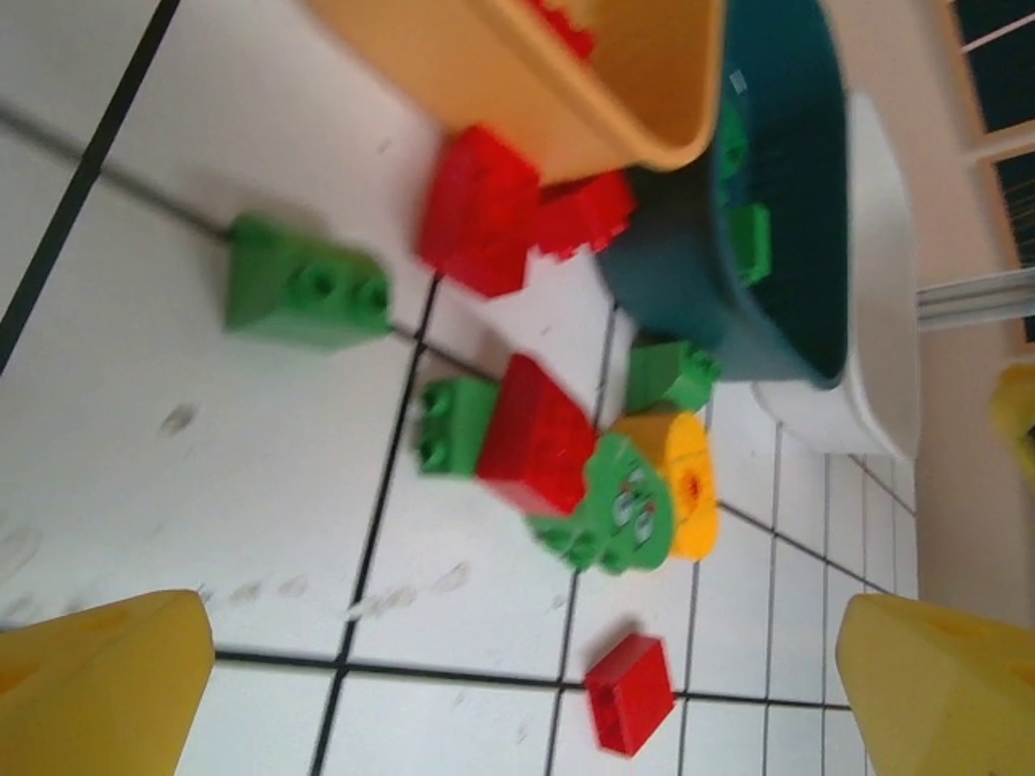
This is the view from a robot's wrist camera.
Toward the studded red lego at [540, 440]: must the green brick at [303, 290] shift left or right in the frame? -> right
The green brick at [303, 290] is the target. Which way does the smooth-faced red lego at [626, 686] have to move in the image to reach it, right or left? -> left
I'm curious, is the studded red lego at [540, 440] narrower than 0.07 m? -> Yes.
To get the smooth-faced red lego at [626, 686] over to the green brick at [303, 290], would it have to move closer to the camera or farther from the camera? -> closer
